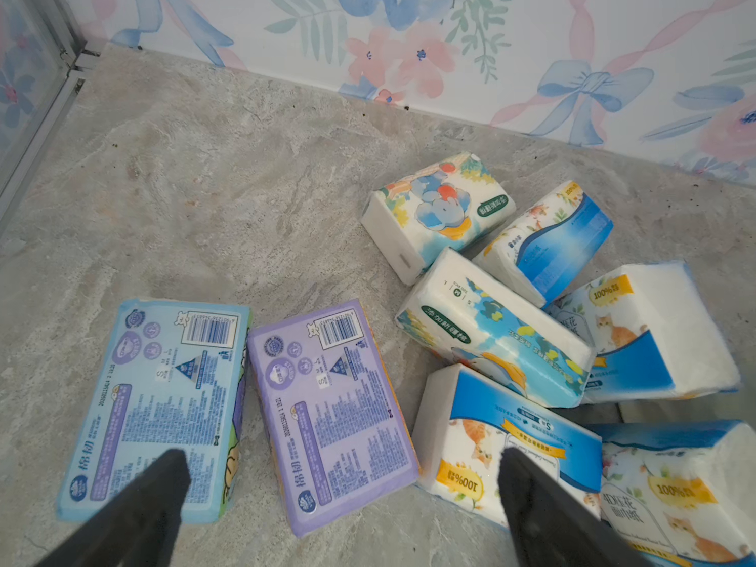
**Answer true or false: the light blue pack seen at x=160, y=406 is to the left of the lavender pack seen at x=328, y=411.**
True.

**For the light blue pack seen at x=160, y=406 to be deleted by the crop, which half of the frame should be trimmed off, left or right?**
Left.

